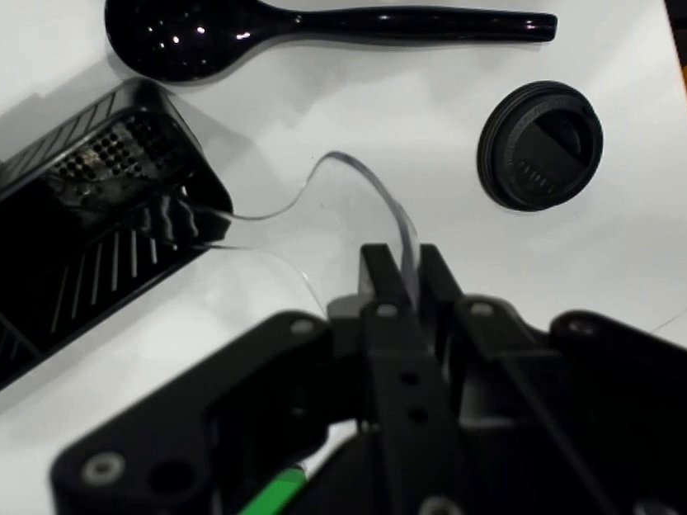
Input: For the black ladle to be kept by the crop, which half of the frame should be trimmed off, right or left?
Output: right
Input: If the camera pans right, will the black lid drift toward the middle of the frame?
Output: yes
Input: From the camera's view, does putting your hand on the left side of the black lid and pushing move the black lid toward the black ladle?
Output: no
